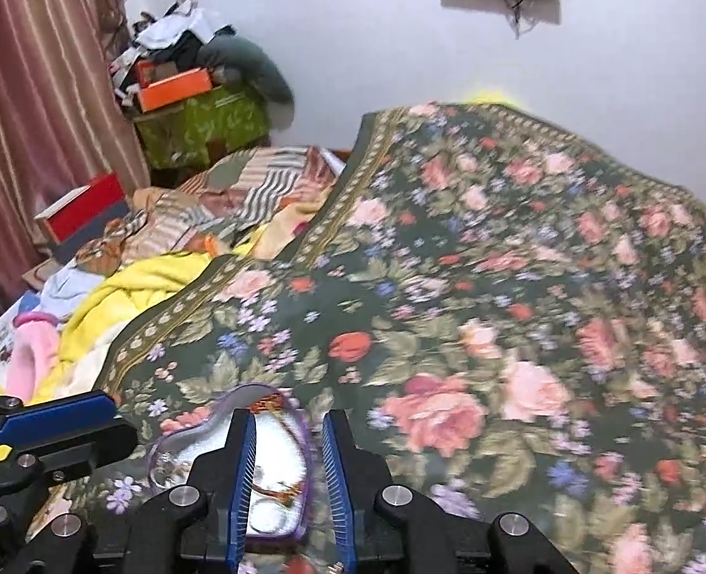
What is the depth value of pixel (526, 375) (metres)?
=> 0.251
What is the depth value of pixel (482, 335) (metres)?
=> 0.275
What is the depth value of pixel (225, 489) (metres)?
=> 0.071
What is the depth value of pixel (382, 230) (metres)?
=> 0.517
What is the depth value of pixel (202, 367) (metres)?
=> 0.278
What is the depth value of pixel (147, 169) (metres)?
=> 1.577
